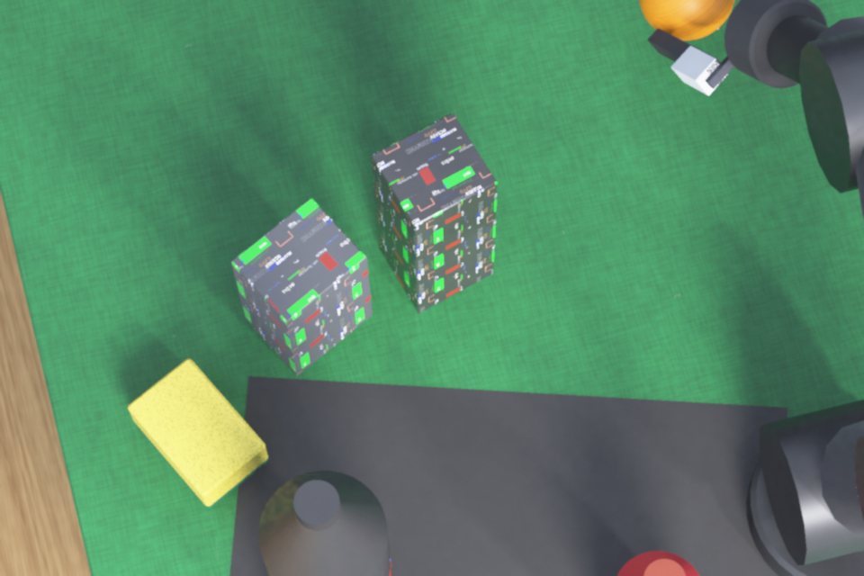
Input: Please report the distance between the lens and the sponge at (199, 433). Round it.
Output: The sponge at (199, 433) sits 1.8 m from the camera.
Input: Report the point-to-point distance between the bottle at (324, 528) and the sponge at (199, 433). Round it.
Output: A straight line from the bottle at (324, 528) to the sponge at (199, 433) would be 0.3 m long.
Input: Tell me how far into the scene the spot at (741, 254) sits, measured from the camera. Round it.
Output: The spot at (741, 254) lies at roughly 1.9 m from the camera.
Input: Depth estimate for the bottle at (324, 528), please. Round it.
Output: The depth of the bottle at (324, 528) is 1.5 m.
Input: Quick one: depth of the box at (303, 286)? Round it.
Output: The picture puts the box at (303, 286) at a depth of 1.8 m.
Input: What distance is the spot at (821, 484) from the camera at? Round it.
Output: The camera sees the spot at (821, 484) at a depth of 1.7 m.
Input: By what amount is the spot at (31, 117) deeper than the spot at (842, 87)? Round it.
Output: Along the optical axis, the spot at (31, 117) lies beyond the spot at (842, 87) by 0.4 m.
